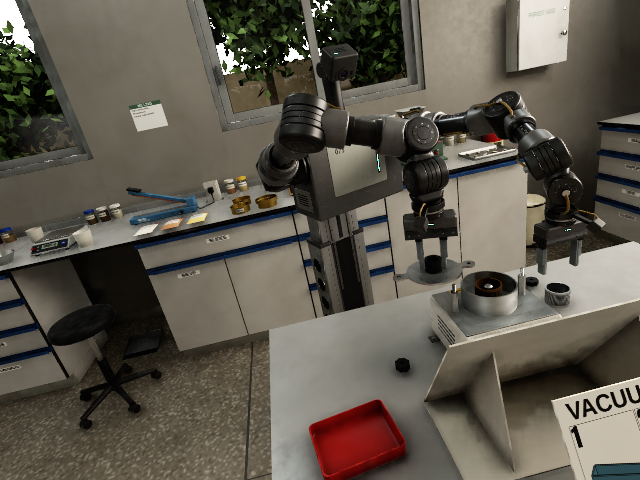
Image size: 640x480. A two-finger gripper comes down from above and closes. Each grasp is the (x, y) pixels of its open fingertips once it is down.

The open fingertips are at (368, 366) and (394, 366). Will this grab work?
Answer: No

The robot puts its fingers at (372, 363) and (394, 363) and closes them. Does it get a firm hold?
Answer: No

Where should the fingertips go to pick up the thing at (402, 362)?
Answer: [[391, 369], [414, 367]]

